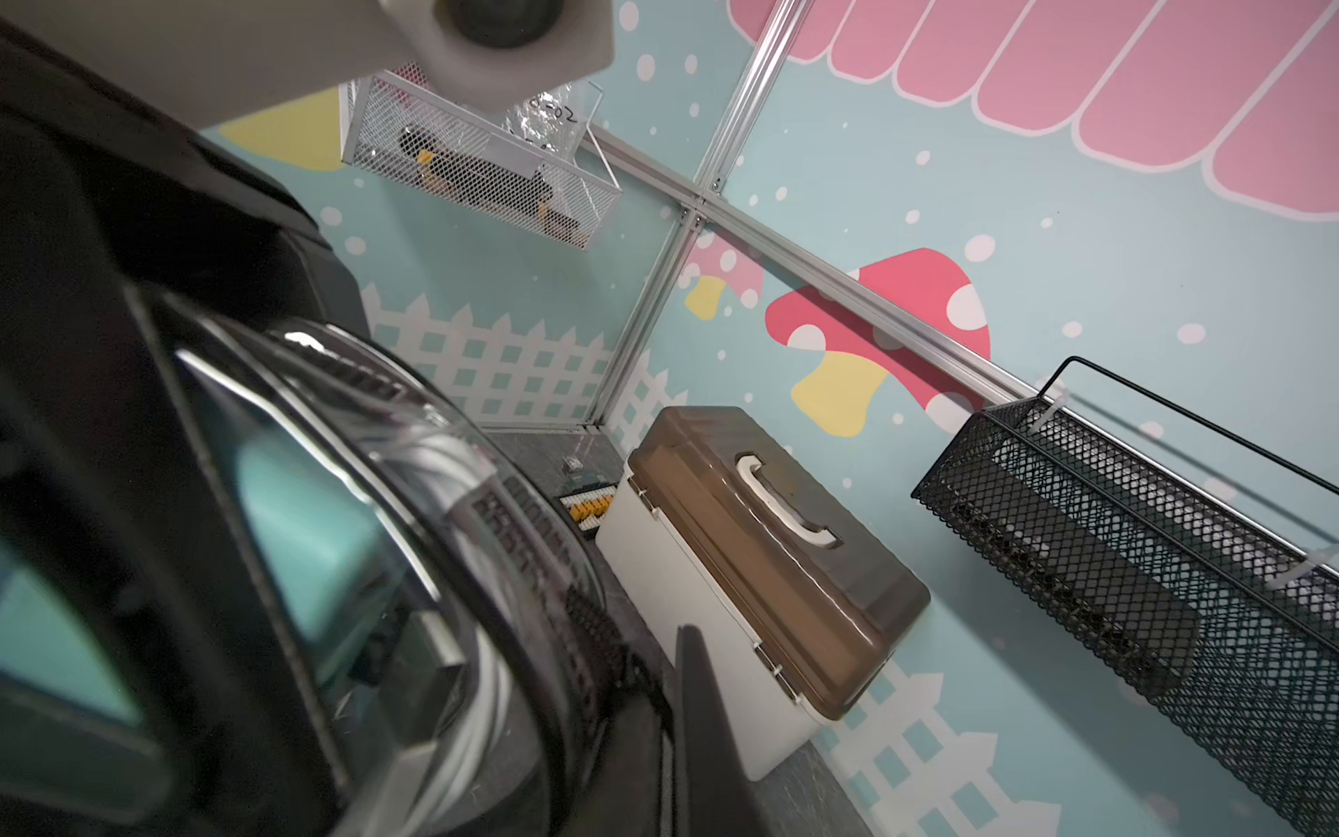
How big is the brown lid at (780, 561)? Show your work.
True size ≈ 31.5 cm
Opposite edges: (648, 433), (884, 661)
Size in the image = √((884 - 648)² + (661 - 433)²) = 328 px
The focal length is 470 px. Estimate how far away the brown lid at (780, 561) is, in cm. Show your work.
Depth = focal length × true size / size in the image = 470 × 31.5 / 328 = 45.1 cm
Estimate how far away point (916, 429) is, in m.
0.54
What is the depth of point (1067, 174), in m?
0.46
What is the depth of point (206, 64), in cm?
6.8
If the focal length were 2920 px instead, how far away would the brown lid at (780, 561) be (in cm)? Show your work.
Depth = focal length × true size / size in the image = 2920 × 31.5 / 328 = 280.4 cm
